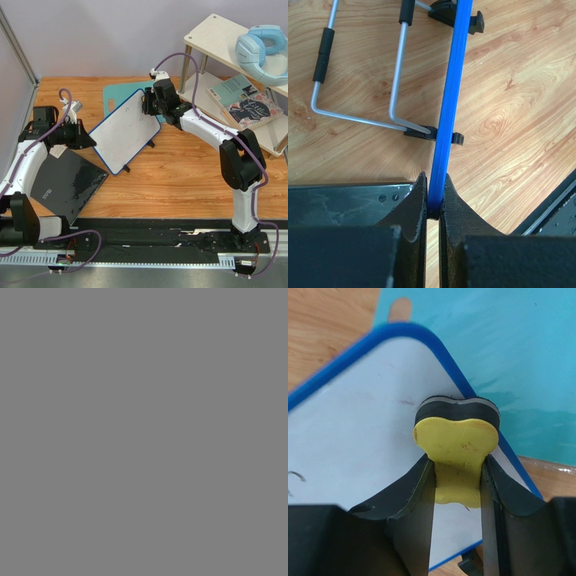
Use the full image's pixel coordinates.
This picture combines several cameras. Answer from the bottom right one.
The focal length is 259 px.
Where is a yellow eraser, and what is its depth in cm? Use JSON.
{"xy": [456, 435], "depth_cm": 11.3}
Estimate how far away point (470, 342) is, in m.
0.295
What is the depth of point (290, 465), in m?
0.143
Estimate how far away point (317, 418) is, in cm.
12.8
